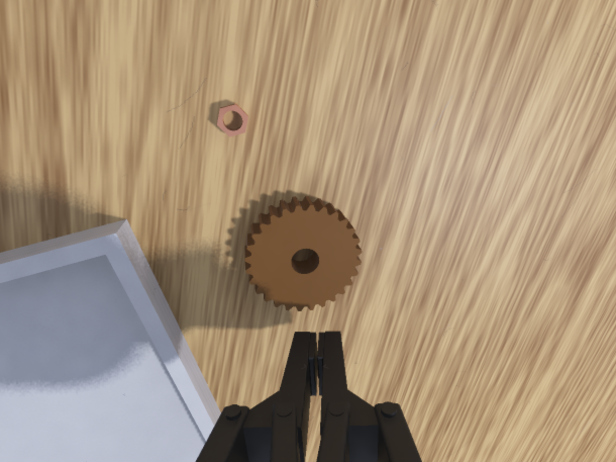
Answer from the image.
Is the tray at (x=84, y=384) on the gripper's right or left side?

Left.

Is the nut on the gripper's right or left side?

Left.

Is the spot at (x=598, y=155) on the gripper's right or left side?

Right.

Is the spot at (x=32, y=7) on the gripper's right or left side?

Left.

